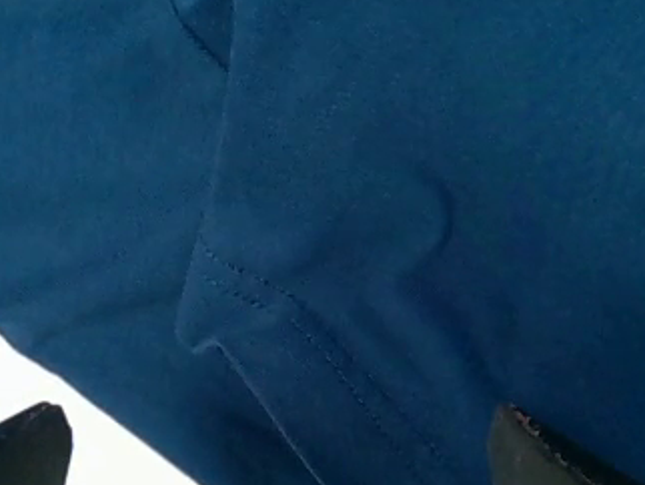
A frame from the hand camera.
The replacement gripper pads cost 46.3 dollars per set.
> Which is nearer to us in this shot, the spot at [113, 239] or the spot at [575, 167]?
Pretty sure it's the spot at [575, 167].
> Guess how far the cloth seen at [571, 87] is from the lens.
Depth: 6 inches.
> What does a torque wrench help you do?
It helps you tighten a bolt or nut to a specific torque.
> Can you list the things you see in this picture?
I can see a piece of blue stitched fabric, a bit of white surface, and two dark gripper tips at the bottom edge.
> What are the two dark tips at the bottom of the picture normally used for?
They are gripper fingers, used for grasping and holding objects.
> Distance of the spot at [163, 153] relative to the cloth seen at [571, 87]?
I get 4 inches.
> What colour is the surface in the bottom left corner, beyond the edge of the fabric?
The surface there is white.
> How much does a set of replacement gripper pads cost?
46.3 dollars per set
